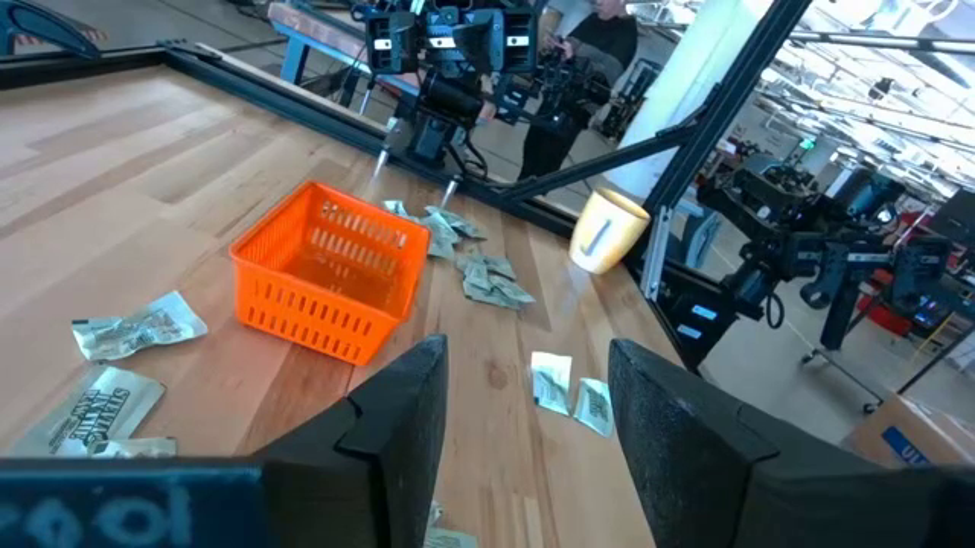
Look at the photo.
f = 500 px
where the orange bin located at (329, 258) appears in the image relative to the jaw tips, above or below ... above
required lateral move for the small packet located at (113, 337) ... left
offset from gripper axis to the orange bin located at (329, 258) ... 15.2cm to the left; 7.4cm down
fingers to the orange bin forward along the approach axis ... 31.4cm
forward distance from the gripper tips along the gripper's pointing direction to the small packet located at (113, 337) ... 14.7cm
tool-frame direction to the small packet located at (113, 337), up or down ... down
